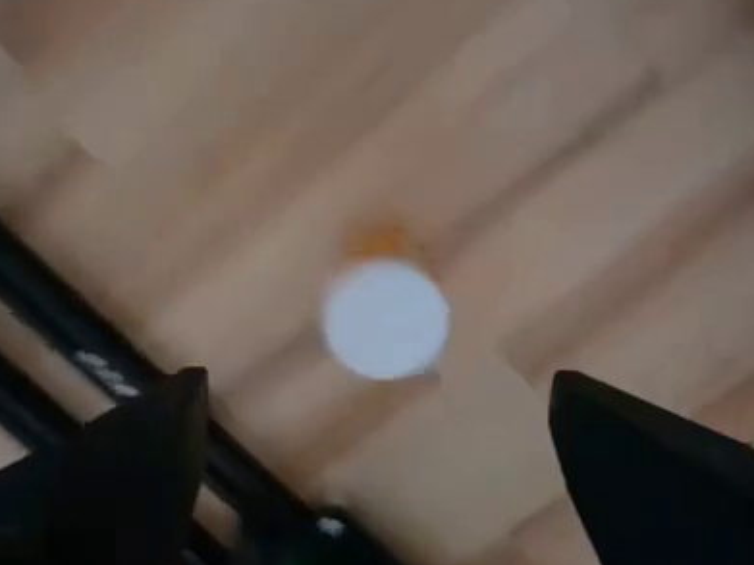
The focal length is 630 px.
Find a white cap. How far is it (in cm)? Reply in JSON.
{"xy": [384, 307], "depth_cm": 22.0}
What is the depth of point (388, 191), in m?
0.27
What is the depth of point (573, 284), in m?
0.28
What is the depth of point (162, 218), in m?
0.28
